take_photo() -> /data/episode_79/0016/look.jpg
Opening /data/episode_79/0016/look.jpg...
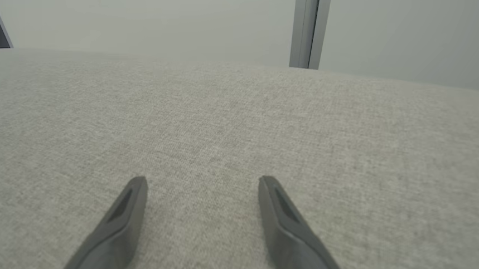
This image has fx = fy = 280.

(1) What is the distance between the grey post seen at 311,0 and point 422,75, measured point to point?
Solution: 9.0 inches.
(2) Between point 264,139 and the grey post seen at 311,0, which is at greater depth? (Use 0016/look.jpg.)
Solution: The grey post seen at 311,0.
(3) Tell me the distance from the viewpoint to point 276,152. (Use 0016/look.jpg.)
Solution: 6.0 inches.
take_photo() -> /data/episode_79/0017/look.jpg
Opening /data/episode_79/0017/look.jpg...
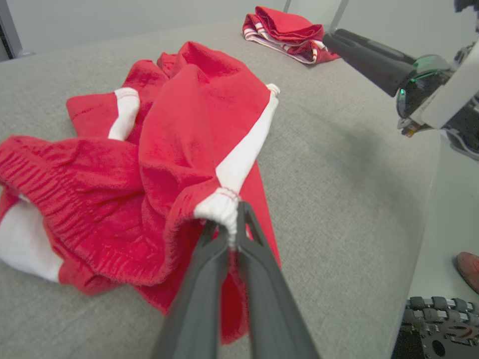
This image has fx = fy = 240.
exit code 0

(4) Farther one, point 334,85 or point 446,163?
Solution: Point 446,163.
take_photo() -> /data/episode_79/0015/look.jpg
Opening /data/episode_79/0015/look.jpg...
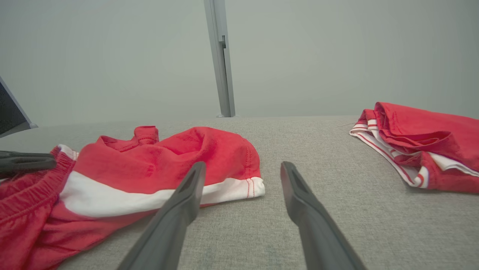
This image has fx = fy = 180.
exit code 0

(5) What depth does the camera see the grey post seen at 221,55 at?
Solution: 24.5 inches.
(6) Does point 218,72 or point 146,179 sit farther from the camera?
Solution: Point 218,72.
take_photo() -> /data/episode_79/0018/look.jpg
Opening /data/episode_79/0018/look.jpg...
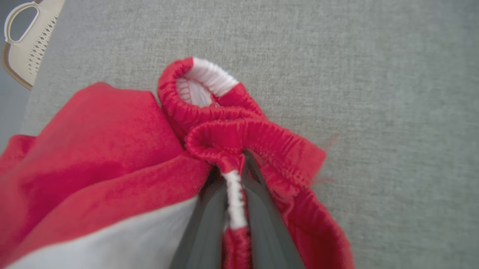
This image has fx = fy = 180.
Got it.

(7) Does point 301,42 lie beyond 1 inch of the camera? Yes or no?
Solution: Yes.
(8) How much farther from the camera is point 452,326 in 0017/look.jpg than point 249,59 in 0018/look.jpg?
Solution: 11.8 inches.
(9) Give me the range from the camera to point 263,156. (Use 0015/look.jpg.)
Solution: 9.6 inches.
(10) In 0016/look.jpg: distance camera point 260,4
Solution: 22.4 inches.
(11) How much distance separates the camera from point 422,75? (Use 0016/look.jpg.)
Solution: 20.6 inches.
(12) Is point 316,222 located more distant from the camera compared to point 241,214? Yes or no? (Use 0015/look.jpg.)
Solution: No.
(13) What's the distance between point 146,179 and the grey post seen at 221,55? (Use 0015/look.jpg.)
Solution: 22.6 inches.
